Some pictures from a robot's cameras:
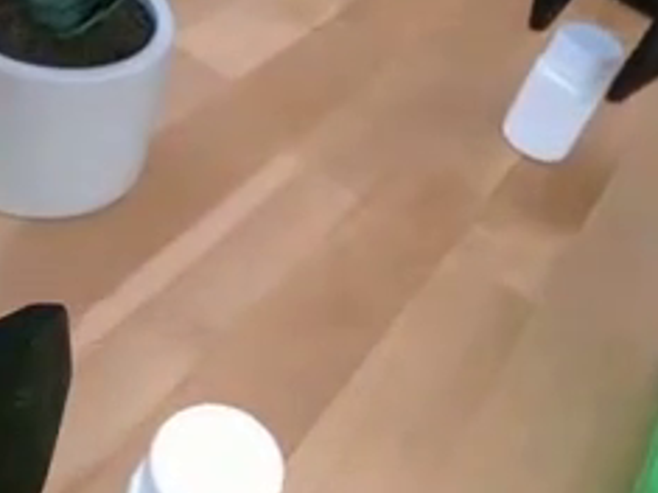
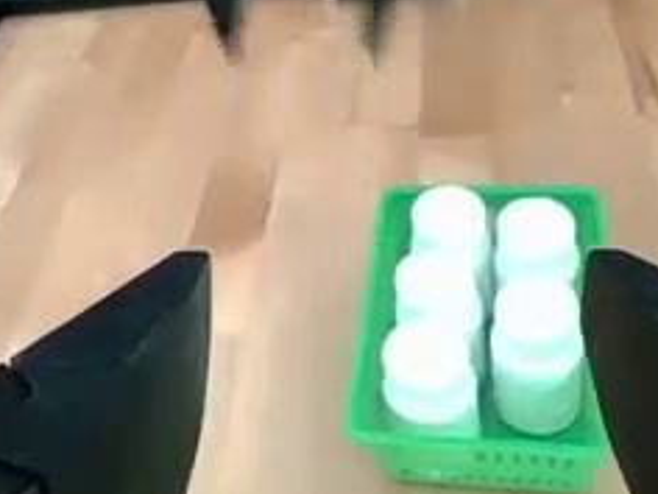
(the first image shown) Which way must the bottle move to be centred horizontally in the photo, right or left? left
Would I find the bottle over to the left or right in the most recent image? right
